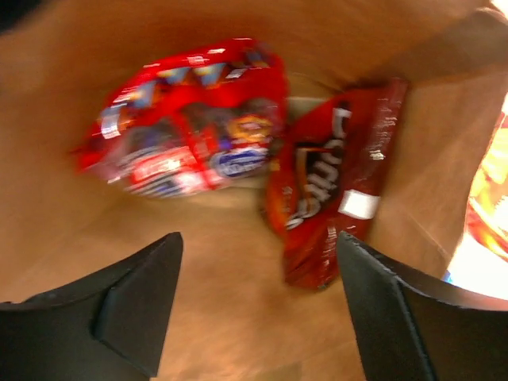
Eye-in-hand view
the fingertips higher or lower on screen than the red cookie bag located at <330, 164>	Lower.
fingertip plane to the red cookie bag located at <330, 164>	11.3 centimetres.
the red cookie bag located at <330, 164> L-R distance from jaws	6.2 centimetres to the right.
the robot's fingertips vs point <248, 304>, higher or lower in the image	Higher.
